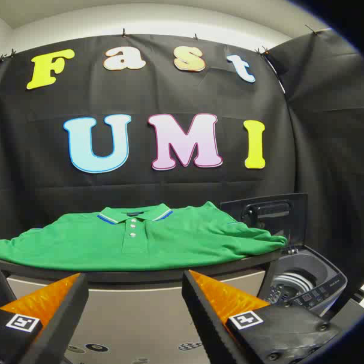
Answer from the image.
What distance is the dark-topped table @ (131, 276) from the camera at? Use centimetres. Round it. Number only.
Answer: 18
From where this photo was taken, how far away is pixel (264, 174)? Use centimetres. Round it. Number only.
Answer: 110
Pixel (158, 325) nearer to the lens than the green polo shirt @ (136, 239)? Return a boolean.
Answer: true
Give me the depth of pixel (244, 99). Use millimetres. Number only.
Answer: 1096
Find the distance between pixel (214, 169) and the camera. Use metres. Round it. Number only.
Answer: 1.02
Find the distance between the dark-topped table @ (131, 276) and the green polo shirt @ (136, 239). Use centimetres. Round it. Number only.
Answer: 8
